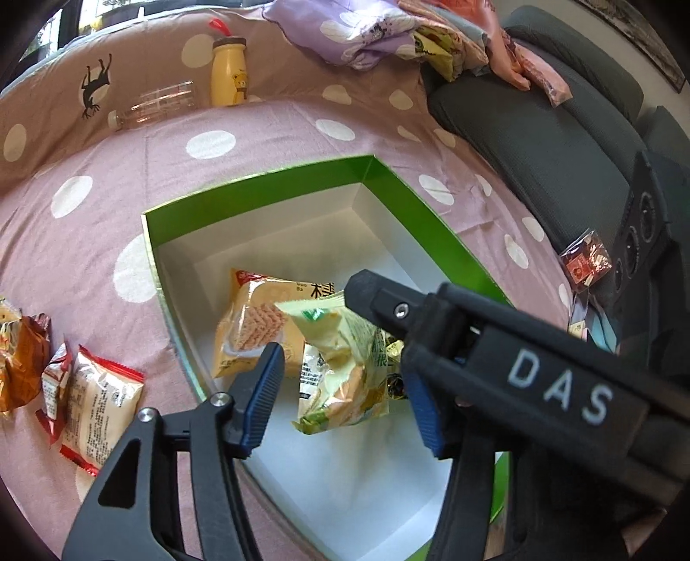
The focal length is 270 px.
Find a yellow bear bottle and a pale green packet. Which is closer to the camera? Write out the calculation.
Yellow bear bottle: at (228, 74), depth ≈ 31.1 cm
Pale green packet: at (343, 384), depth ≈ 11.8 cm
Comparison: 11.8 < 31.1
Closer to the camera: pale green packet
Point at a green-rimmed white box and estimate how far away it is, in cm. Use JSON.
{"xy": [362, 491], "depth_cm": 14.2}
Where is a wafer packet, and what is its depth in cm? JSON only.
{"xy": [252, 322], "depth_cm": 15.7}
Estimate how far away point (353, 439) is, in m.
0.16
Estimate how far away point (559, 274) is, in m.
0.43
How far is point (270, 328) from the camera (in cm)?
15.8
